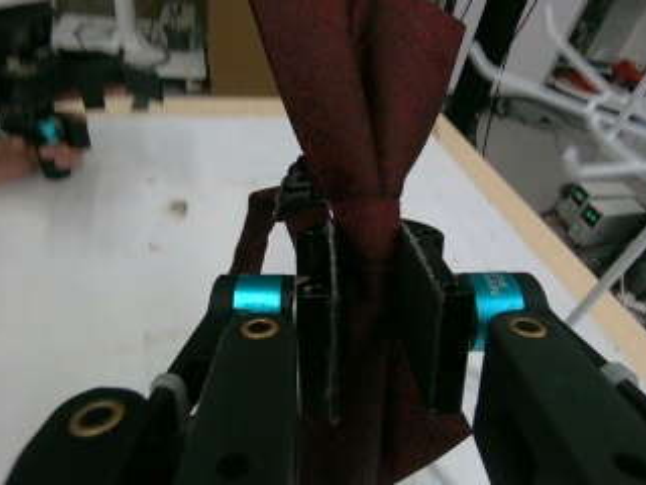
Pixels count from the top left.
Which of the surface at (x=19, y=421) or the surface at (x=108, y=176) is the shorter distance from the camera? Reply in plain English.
When the surface at (x=19, y=421) and the surface at (x=108, y=176) are compared by distance to the camera, the closer is the surface at (x=19, y=421).
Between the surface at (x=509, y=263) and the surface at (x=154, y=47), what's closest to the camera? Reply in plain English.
Comparing the surface at (x=509, y=263) with the surface at (x=154, y=47), the nearer to the camera is the surface at (x=509, y=263).
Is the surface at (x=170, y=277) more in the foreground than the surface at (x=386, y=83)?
No
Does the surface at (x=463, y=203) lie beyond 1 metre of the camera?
No
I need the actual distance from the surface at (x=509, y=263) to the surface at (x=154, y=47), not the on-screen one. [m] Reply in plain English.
In the real scene, the surface at (x=509, y=263) and the surface at (x=154, y=47) are separated by 2.182 metres, point to point.
